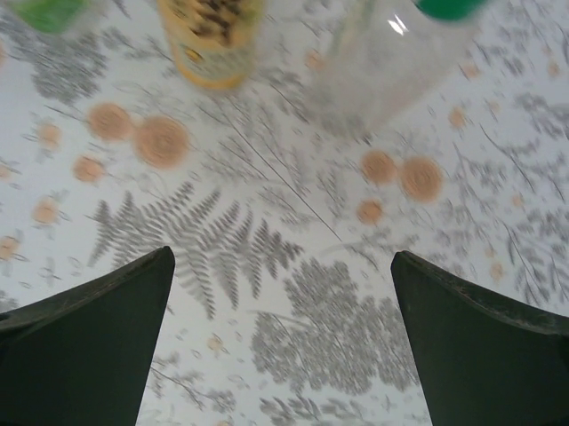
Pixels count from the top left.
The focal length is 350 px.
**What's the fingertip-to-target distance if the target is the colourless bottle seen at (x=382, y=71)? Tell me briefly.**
The colourless bottle seen at (x=382, y=71) is 22.5cm away.

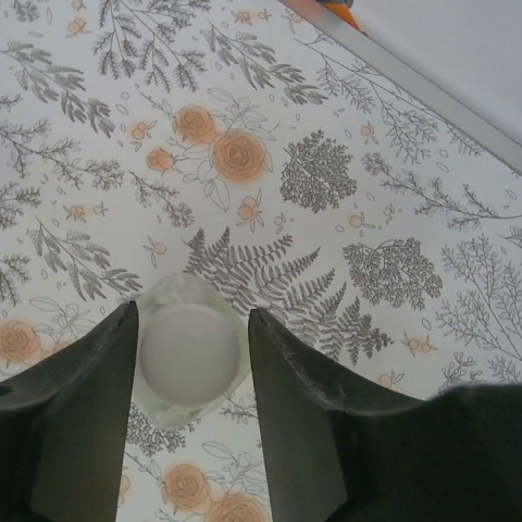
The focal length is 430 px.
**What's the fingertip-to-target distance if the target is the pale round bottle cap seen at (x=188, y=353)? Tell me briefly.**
The pale round bottle cap seen at (x=188, y=353) is 1.5cm away.

